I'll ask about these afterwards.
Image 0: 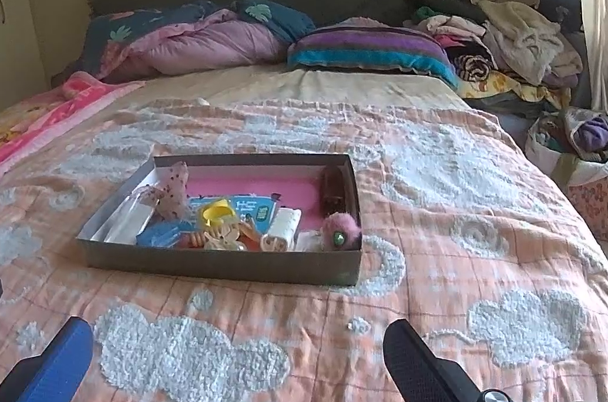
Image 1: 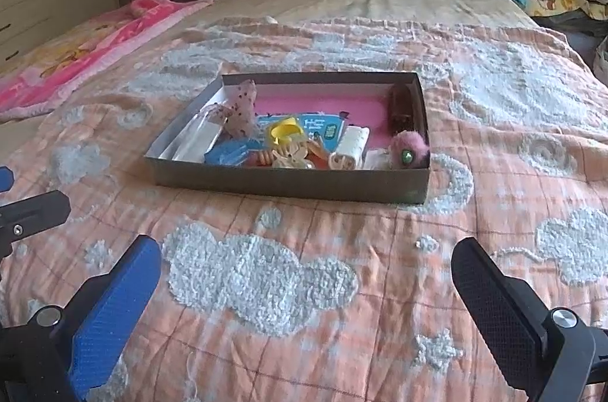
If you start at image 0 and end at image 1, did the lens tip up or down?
Down

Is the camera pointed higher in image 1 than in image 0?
No

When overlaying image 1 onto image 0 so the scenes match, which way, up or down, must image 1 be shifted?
Down

